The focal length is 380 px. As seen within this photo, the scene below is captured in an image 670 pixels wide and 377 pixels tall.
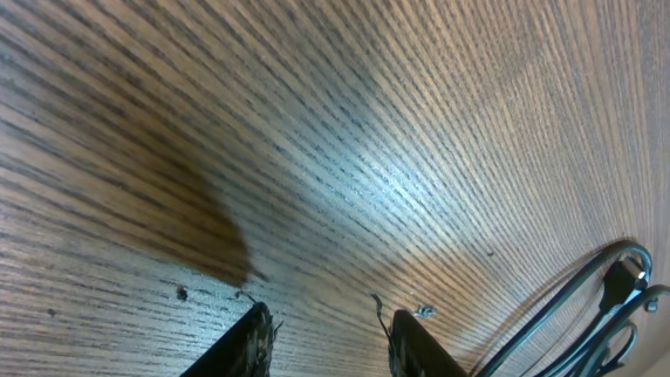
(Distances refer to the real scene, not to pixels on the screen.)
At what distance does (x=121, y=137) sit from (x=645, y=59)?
168 millimetres

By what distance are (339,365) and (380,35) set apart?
0.124 m

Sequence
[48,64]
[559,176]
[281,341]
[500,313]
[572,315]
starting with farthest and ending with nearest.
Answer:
[572,315] > [500,313] > [559,176] > [281,341] > [48,64]

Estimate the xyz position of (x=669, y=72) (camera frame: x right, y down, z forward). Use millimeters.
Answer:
(132, -46, 148)

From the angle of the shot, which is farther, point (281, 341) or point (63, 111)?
point (281, 341)

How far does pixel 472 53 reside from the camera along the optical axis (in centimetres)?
9.5

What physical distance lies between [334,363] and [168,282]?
84 mm

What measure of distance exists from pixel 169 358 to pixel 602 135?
0.567 feet

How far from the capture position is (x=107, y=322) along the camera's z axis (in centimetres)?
8.6

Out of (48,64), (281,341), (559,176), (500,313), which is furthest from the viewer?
(500,313)

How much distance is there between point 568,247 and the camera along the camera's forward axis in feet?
0.654

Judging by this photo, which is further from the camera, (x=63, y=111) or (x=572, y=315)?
(x=572, y=315)

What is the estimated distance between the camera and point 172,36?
0.062 metres

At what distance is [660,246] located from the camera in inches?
11.50

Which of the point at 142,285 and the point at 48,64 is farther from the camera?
the point at 142,285

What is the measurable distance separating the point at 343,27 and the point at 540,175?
0.106 metres

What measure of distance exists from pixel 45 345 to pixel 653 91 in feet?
0.708

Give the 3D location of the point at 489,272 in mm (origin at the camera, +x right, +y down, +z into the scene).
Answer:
(68, 37, 168)

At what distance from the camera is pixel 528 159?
0.439 feet

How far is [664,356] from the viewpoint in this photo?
2.801 ft

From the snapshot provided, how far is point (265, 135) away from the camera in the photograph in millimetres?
80

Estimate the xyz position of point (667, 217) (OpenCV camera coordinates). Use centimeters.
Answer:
(22.9, 2.0, 25.8)

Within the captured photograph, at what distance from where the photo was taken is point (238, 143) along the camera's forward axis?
0.255 ft
